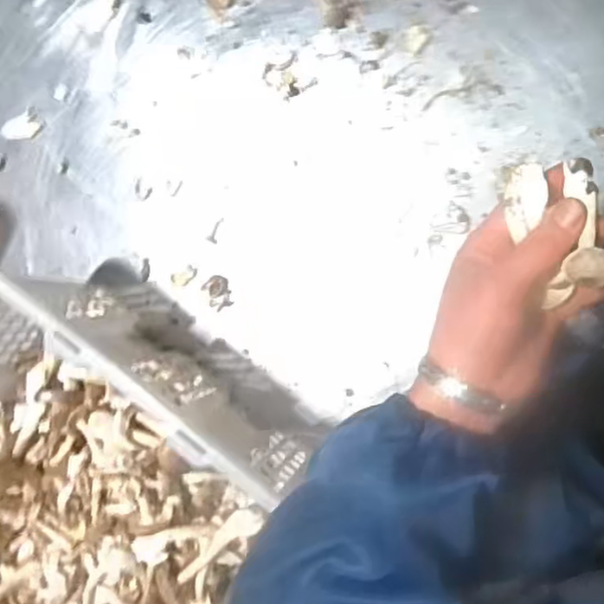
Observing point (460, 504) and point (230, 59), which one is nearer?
point (460, 504)

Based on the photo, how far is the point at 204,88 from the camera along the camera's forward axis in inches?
26.69

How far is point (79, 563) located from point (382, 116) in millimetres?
498

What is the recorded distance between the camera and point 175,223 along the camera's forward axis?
694 mm

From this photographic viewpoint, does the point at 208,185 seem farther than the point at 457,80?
Yes

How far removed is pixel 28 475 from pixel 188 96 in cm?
39.3

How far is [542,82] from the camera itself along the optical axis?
58.6 centimetres

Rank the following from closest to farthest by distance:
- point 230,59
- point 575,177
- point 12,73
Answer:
point 575,177
point 230,59
point 12,73

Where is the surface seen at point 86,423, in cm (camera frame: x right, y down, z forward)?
(-19.1, 10.7, 66.7)

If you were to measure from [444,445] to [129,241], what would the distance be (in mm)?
471

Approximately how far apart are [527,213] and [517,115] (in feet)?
0.983

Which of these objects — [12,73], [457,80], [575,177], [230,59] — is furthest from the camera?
[12,73]

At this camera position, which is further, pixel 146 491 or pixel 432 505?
pixel 146 491

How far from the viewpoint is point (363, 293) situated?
65.3cm

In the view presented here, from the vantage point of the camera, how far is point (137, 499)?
25.17 inches

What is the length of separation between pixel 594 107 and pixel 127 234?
0.480m

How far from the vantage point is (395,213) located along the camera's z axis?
0.636 meters

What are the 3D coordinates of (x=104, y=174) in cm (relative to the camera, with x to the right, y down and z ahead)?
(-19.9, -13.4, 71.8)

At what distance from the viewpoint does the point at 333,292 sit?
0.659 m

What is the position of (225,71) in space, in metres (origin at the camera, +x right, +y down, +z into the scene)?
(-0.076, -0.233, 0.672)

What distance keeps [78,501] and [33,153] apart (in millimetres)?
350

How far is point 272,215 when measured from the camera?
66.7 cm

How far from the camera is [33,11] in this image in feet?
2.405
